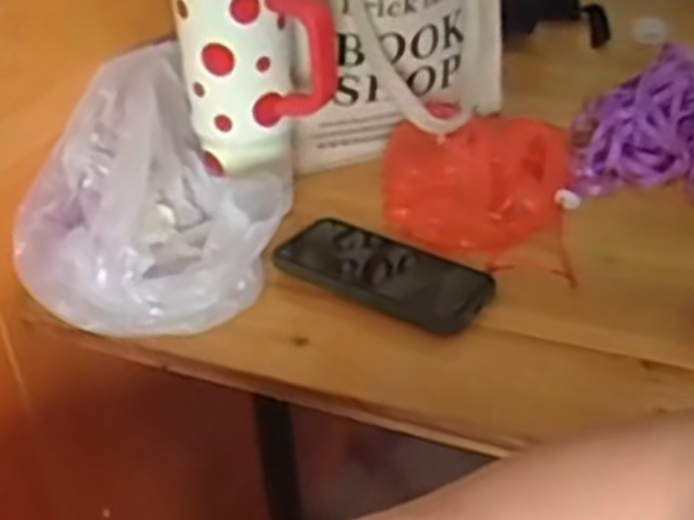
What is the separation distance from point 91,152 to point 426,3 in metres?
0.301

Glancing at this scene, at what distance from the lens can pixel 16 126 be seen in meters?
0.727

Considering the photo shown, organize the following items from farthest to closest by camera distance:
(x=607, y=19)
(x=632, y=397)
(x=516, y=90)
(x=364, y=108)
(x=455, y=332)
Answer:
1. (x=607, y=19)
2. (x=516, y=90)
3. (x=364, y=108)
4. (x=455, y=332)
5. (x=632, y=397)

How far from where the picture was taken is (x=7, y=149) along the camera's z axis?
0.721 metres

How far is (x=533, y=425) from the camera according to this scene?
0.603 m

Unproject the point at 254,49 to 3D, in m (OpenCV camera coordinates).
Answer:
(-0.068, -0.156, 0.714)

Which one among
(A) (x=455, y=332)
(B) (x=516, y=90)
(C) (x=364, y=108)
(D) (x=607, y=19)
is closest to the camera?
(A) (x=455, y=332)

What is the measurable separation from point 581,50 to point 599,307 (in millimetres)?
499

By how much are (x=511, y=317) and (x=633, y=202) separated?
0.206 metres

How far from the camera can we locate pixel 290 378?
649mm

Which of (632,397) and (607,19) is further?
(607,19)

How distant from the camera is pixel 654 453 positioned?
1.307ft

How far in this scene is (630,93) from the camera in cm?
94.1

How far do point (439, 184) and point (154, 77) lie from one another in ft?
0.827

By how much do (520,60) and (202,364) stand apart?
57.0cm

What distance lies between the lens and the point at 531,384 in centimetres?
63.4

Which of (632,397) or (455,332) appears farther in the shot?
(455,332)

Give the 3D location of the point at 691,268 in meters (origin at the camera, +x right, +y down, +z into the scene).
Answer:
(0.277, 0.007, 0.744)

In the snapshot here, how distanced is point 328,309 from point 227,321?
75 mm

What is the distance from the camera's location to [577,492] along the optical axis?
1.291 ft

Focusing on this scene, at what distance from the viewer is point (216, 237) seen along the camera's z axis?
685mm

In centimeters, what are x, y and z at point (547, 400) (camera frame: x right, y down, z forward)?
(13.4, 9.4, 62.3)

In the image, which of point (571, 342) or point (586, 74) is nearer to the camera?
point (571, 342)
